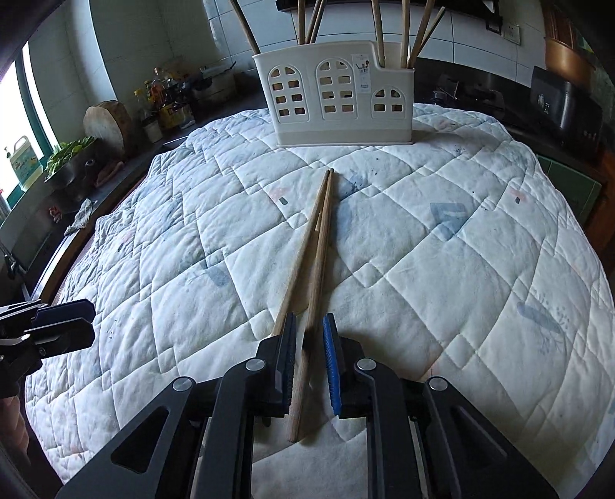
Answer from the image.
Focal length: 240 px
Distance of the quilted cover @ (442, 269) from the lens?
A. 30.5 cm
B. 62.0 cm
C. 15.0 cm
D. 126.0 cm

C

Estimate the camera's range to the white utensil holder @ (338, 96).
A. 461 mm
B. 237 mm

B

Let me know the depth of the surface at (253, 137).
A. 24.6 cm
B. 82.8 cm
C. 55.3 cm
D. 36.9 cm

D

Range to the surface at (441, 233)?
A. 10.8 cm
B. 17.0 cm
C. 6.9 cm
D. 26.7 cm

B

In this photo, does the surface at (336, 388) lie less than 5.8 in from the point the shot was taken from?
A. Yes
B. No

A

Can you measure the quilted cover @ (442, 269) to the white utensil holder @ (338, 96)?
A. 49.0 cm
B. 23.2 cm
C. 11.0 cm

B

